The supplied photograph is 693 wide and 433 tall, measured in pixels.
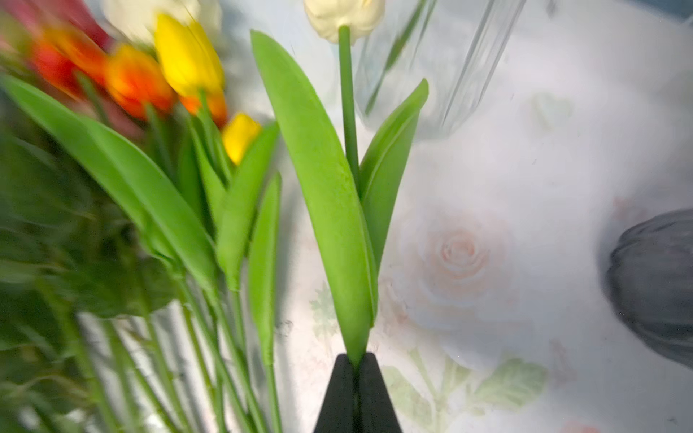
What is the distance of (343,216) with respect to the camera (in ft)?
0.271

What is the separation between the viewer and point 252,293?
16.1 cm

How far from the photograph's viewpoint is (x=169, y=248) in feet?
0.486

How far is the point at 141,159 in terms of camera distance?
0.433 ft

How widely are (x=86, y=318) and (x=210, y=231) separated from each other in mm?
106

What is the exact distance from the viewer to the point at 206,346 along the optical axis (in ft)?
0.559

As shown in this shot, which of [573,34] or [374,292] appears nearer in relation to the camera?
[374,292]

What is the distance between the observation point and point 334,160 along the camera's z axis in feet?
0.278

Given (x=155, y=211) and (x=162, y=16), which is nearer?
(x=155, y=211)

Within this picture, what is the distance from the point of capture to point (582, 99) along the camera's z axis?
0.789 feet

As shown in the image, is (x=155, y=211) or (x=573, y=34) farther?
(x=573, y=34)

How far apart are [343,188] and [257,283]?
0.353ft

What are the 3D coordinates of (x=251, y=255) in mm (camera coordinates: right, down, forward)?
(-65, 19, 161)

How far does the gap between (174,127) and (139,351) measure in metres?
0.147

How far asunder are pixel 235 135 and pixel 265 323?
117mm

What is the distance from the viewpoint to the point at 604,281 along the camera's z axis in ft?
0.658

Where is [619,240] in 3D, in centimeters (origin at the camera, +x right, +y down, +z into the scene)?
(22.5, 1.2, 20.3)

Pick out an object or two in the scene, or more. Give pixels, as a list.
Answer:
- cream tulip [344,14]
